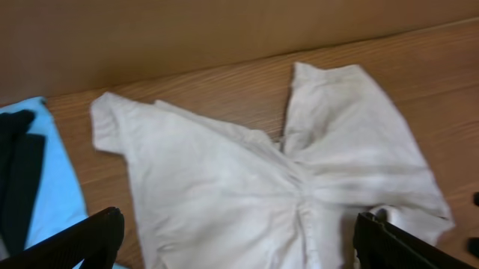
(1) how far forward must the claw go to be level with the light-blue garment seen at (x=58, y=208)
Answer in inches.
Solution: 8.3 inches.
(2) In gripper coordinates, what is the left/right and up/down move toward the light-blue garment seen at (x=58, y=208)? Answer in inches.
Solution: 11.0 inches left, then 7.6 inches down.
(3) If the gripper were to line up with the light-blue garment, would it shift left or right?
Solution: Left.
